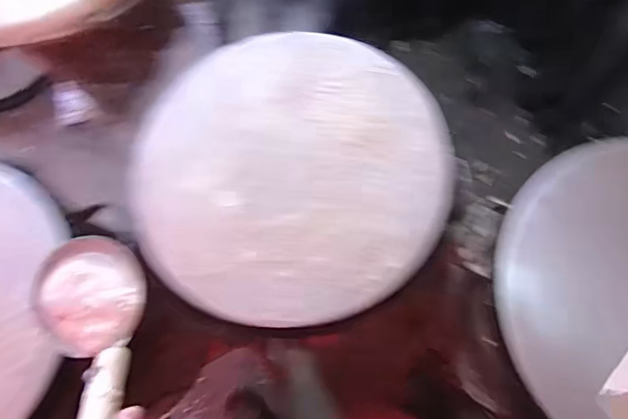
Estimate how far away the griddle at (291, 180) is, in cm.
56.6
